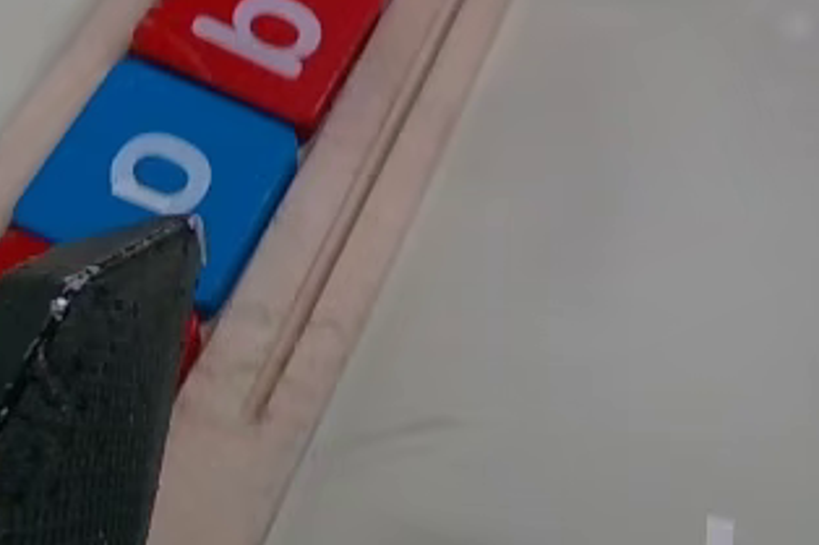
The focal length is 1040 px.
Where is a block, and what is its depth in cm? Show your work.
Pixel: (157, 147)
Endpoints: (65, 135), (261, 227)
Apparent span = √((261 − 65)² + (227 − 135)²) = 217 px
Actual span ≈ 3.1 cm
Depth = focal length × actual span ÷ apparent span = 1040 × 3.1 ÷ 217 = 14.9 cm
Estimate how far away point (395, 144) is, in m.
0.161
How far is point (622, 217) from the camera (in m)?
0.164
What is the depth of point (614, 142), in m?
0.170
